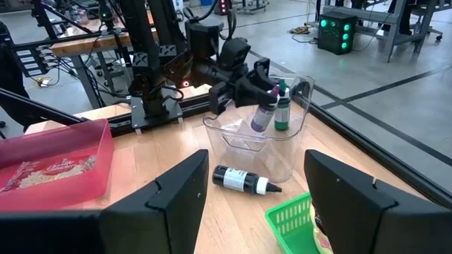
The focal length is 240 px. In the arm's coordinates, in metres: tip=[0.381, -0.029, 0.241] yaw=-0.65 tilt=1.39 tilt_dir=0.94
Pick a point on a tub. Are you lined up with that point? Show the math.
Tub: pixel (256, 138)
Spot straight below the gripper: below the picture
Offset right in the picture ~ 0.003 m
Offset up in the picture ~ 0.229 m
Picture right, in the arm's axes = (cos(yaw), sin(yaw)) = (cos(-0.65), sin(-0.65)) = (0.796, -0.605)
Picture up, in the arm's axes = (-sin(yaw), cos(yaw)) = (0.605, 0.796)
Move = offset right * picture right + offset up * picture up = 0.003 * (0.796, -0.605) + 0.229 * (0.605, 0.796) = (0.141, 0.180) m
New position = tip + move = (0.381, -0.029) + (0.141, 0.180) = (0.522, 0.151) m
Distance to move = sqrt(0.141**2 + 0.180**2) = 0.229 m
Lined up (within 0.02 m)? 0.229 >= 0.02, so no
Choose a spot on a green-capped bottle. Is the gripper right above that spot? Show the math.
Green-capped bottle: pixel (282, 111)
Spot straight below the gripper: below the picture
Offset right in the picture ~ 0.066 m
Offset up in the picture ~ 0.358 m
Picture right, in the arm's axes = (cos(yaw), sin(yaw)) = (cos(-0.65), sin(-0.65)) = (0.796, -0.605)
Picture up, in the arm's axes = (-sin(yaw), cos(yaw)) = (0.605, 0.796)
Move = offset right * picture right + offset up * picture up = 0.066 * (0.796, -0.605) + 0.358 * (0.605, 0.796) = (0.269, 0.245) m
New position = tip + move = (0.381, -0.029) + (0.269, 0.245) = (0.650, 0.216) m
Distance to move = sqrt(0.269**2 + 0.245**2) = 0.364 m
Lined up (within 0.02 m)? 0.364 >= 0.02, so no
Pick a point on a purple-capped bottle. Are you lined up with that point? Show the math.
Purple-capped bottle: pixel (262, 114)
Spot straight below the gripper: below the picture
Offset right in the picture ~ 0.020 m
Offset up in the picture ~ 0.336 m
Picture right, in the arm's axes = (cos(yaw), sin(yaw)) = (cos(-0.65), sin(-0.65)) = (0.796, -0.605)
Picture up, in the arm's axes = (-sin(yaw), cos(yaw)) = (0.605, 0.796)
Move = offset right * picture right + offset up * picture up = 0.020 * (0.796, -0.605) + 0.336 * (0.605, 0.796) = (0.219, 0.255) m
New position = tip + move = (0.381, -0.029) + (0.219, 0.255) = (0.600, 0.226) m
Distance to move = sqrt(0.219**2 + 0.255**2) = 0.336 m
Lined up (within 0.02 m)? 0.336 >= 0.02, so no
